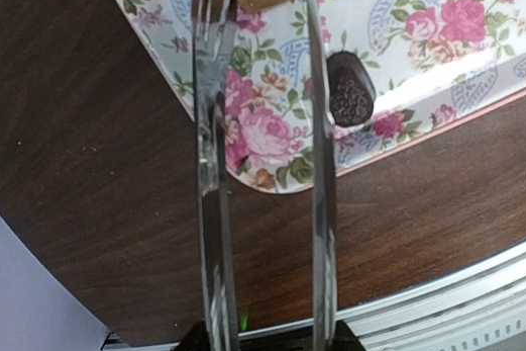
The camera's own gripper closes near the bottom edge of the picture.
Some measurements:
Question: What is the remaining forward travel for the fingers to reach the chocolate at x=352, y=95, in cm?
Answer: Approximately 8.0 centimetres.

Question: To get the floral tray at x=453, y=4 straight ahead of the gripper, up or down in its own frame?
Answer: Up.

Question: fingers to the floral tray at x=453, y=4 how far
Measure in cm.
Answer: Approximately 15.6 centimetres.

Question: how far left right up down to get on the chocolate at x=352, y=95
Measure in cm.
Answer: 3.6 centimetres right / 5.4 centimetres up.

